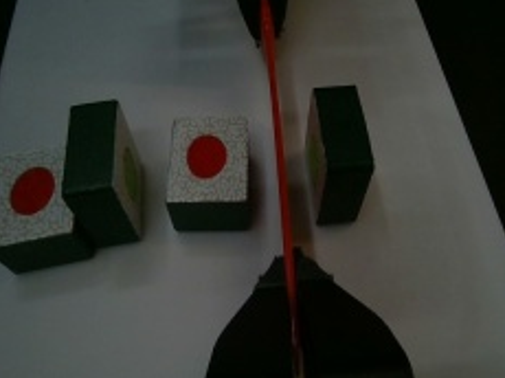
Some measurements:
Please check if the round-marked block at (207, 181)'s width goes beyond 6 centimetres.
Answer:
nope
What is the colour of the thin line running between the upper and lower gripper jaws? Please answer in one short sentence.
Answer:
The thin line is red.
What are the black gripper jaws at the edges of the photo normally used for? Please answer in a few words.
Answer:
Grasping and holding objects
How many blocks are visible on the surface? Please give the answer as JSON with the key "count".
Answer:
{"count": 4}
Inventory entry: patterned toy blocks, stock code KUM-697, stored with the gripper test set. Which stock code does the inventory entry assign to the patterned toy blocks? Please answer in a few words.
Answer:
Stock code KUM-697
